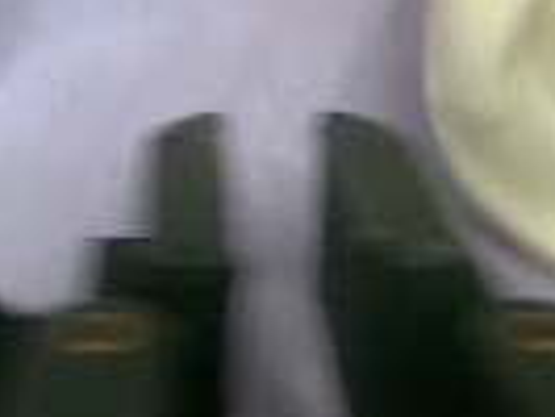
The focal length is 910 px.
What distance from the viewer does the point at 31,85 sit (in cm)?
12.2

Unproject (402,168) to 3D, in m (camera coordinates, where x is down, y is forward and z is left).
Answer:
(-0.004, 0.093, -0.012)

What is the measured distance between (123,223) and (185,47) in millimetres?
25

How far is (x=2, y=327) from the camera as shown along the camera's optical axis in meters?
0.120

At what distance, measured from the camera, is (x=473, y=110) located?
9.1 centimetres

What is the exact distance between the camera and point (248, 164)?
0.366ft

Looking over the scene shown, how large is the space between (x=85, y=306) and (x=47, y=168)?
0.048 metres

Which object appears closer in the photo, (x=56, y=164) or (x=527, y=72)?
(x=527, y=72)

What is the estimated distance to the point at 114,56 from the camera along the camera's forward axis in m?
0.121

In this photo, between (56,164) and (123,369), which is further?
(56,164)

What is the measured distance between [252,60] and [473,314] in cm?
5.5

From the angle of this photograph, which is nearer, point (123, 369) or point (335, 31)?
point (123, 369)

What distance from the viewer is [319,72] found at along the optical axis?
117mm

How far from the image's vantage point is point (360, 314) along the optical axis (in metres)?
0.081

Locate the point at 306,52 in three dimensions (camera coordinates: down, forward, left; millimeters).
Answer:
(-21, 118, -4)

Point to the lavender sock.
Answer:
(6, 2)

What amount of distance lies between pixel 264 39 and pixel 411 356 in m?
0.055

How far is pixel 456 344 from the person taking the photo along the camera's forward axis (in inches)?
2.94
